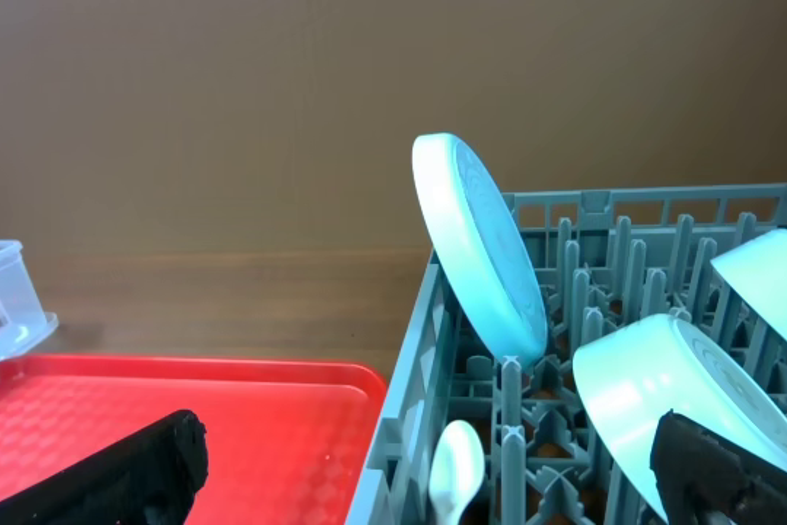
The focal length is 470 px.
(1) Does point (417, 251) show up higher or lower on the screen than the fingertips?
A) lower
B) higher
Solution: B
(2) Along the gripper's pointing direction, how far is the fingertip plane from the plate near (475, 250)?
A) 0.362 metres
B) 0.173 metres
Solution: B
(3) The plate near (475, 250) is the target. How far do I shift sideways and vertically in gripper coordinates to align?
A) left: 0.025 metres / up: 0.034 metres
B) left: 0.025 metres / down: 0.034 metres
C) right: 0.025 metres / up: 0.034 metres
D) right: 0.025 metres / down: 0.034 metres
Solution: D
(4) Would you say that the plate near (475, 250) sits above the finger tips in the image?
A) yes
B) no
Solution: A
